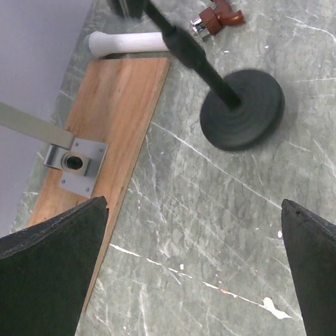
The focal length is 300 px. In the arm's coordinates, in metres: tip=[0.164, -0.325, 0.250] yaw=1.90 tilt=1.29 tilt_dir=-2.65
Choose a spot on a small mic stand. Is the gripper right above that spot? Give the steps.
Small mic stand: pixel (241, 119)
Where the gripper would land: (300, 250)
Error right in the picture ~ -0.042 m
Error up in the picture ~ 0.150 m
Picture right, in the arm's axes = (cos(yaw), sin(yaw)) = (cos(1.90), sin(1.90)) = (-0.323, 0.946)
Picture up, in the arm's axes = (-sin(yaw), cos(yaw)) = (-0.946, -0.323)
Move = error right * picture right + error up * picture up = -0.042 * (-0.323, 0.946) + 0.150 * (-0.946, -0.323) = (-0.128, -0.088) m
Target = tip + move = (0.164, -0.325) + (-0.128, -0.088) = (0.036, -0.413) m
Distance to move = sqrt((-0.128)**2 + (-0.088)**2) = 0.155 m
Lined up (within 0.02 m)? 0.155 >= 0.02, so no
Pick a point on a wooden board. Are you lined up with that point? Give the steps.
Wooden board: pixel (119, 119)
Where the gripper would land: (300, 250)
Error right in the picture ~ -0.290 m
Error up in the picture ~ 0.237 m
Picture right, in the arm's axes = (cos(yaw), sin(yaw)) = (cos(1.90), sin(1.90)) = (-0.323, 0.946)
Picture up, in the arm's axes = (-sin(yaw), cos(yaw)) = (-0.946, -0.323)
Move = error right * picture right + error up * picture up = -0.290 * (-0.323, 0.946) + 0.237 * (-0.946, -0.323) = (-0.131, -0.351) m
Target = tip + move = (0.164, -0.325) + (-0.131, -0.351) = (0.033, -0.676) m
Distance to move = sqrt((-0.131)**2 + (-0.351)**2) = 0.375 m
Lined up (within 0.02 m)? 0.375 >= 0.02, so no
